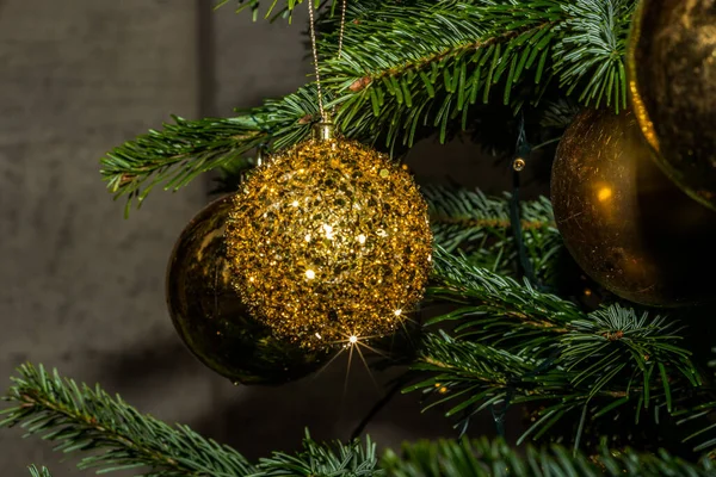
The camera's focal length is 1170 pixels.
Depth of the gold glass bauble located at column 329, row 241 from the viewer?
(1) 30.2 cm
(2) 43.3 cm
(3) 21.1 cm
2
Estimate the real-world distance between the point at column 387, row 200 and the point at column 625, row 228.
(1) 5.3 cm
(2) 8.8 cm
(3) 3.2 cm
2
distance camera the point at column 387, row 200
(1) 44.2 cm
(2) 27.7 cm
(3) 17.3 cm
1
